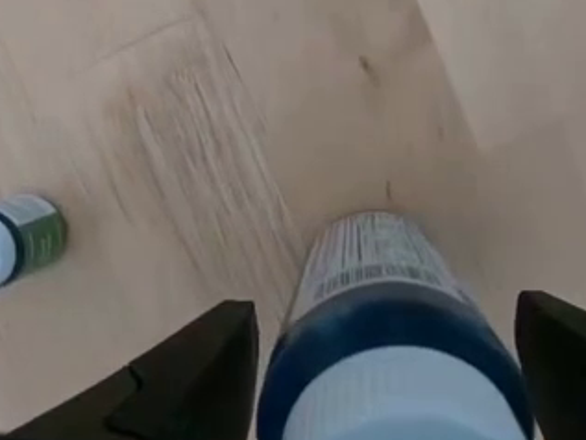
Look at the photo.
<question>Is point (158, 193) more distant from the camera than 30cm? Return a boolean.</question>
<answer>false</answer>
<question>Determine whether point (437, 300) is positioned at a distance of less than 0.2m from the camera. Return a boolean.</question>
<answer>true</answer>
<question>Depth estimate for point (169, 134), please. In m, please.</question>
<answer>0.152</answer>
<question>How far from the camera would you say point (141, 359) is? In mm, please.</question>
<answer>77</answer>
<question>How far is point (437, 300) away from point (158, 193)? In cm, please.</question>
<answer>9.6</answer>
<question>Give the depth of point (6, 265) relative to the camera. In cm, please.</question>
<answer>13.0</answer>
